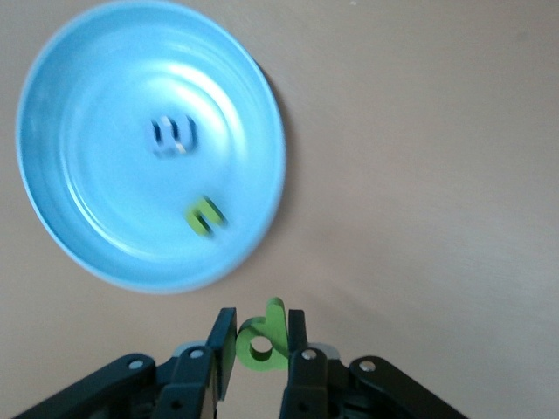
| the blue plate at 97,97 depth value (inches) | 9.9 |
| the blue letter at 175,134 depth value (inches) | 9.7 |
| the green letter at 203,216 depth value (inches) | 10.0 |
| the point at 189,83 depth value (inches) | 9.5 |
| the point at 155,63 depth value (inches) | 9.5 |
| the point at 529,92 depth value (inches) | 8.6 |
